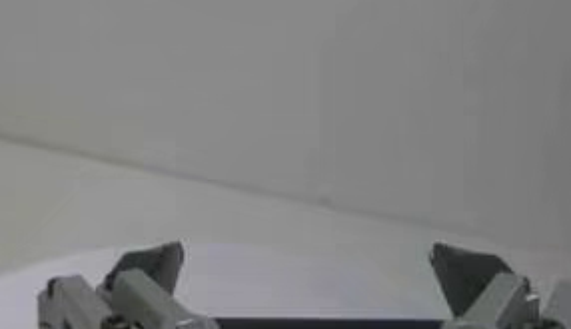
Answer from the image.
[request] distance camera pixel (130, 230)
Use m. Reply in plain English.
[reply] Measured from the camera, pixel (130, 230) is 0.481m away.
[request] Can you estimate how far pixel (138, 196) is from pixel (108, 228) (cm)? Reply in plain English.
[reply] The distance separating pixel (108, 228) and pixel (138, 196) is roughly 6.4cm.
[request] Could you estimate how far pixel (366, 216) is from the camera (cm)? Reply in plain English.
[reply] The camera sees pixel (366, 216) at a depth of 56.6cm.
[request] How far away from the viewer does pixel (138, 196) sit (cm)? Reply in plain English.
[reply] From where the picture was taken, pixel (138, 196) is about 53.6cm away.
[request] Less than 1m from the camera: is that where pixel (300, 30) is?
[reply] Yep
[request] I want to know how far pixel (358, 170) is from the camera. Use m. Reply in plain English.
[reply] Pixel (358, 170) is at a depth of 0.559m.
